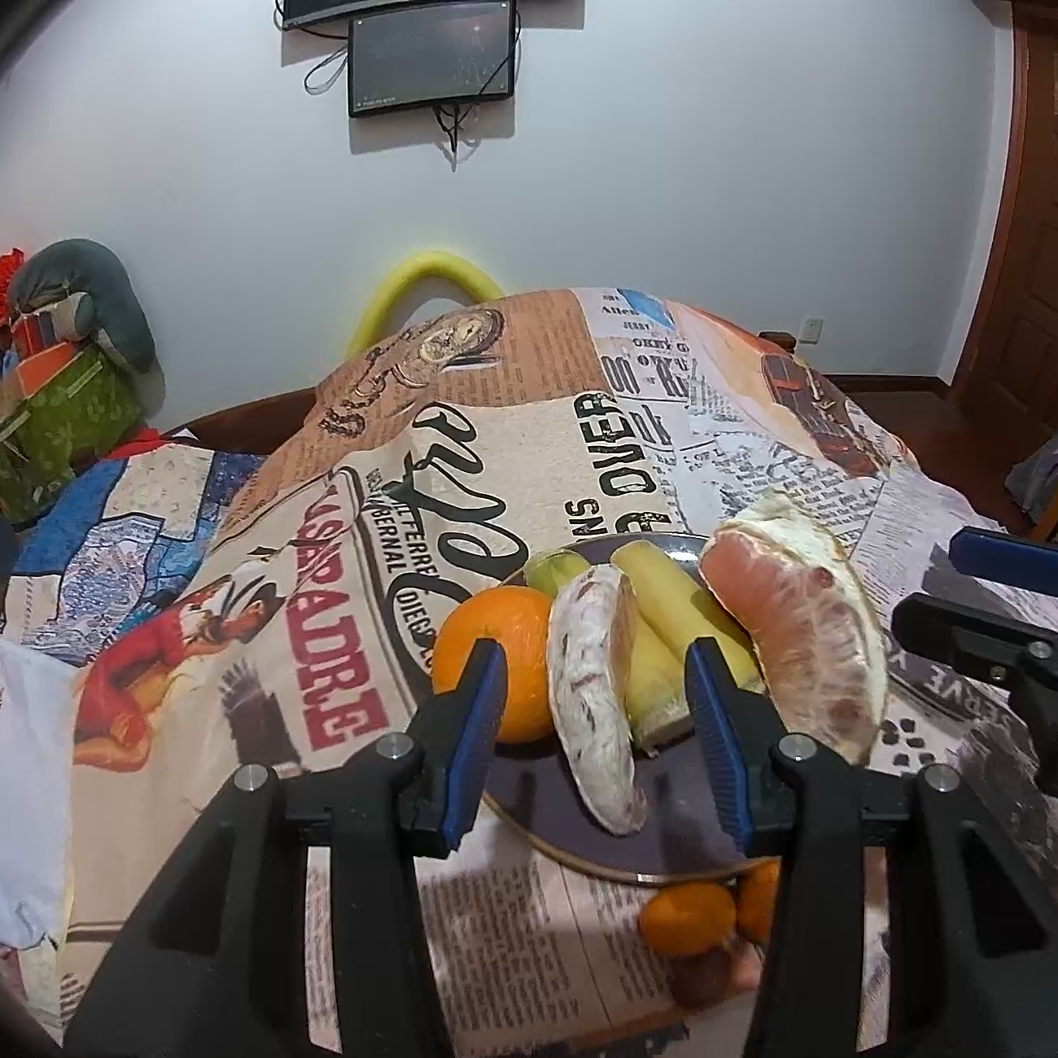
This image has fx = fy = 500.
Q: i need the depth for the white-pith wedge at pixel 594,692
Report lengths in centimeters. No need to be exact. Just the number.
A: 15
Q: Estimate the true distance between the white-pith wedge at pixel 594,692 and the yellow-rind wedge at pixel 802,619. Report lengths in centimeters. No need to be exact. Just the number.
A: 9
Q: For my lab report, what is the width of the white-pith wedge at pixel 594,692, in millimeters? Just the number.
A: 25
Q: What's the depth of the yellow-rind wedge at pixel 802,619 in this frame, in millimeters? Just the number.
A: 180
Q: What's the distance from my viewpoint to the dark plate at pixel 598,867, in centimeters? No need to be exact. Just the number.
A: 14
